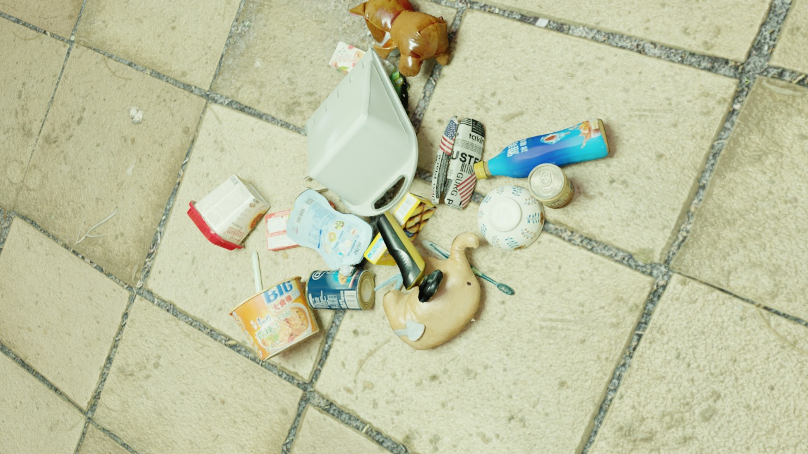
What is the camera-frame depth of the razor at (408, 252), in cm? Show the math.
Edges: (375, 222), (436, 290)
Physical size across the view ≈ 15.3 cm
Size in the image = √((436 - 375)² + (290 - 222)²) = 91 px
Focal length ≈ 580 px
Depth = focal length × physical size / size in the image = 580 × 15.3 / 91 = 97.5 cm
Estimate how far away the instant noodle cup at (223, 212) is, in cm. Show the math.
Edges: (203, 235), (254, 187)
Physical size across the view ≈ 14.3 cm
Size in the image = √((254 - 203)² + (235 - 187)²) = 70 px
Depth = focal length × physical size / size in the image = 580 × 14.3 / 70 = 118.5 cm
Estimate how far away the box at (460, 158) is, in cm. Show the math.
Edges: (469, 118), (448, 205)
Physical size across the view ≈ 16.0 cm
Size in the image = √((469 - 448)² + (205 - 118)²) = 89 px
Depth = focal length × physical size / size in the image = 580 × 16.0 / 89 = 104.3 cm
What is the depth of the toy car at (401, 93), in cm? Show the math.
Edges: (391, 73), (409, 112)
Physical size across the view ≈ 8.2 cm
Size in the image = √((409 - 391)² + (112 - 73)²) = 43 px
Depth = focal length × physical size / size in the image = 580 × 8.2 / 43 = 110.6 cm
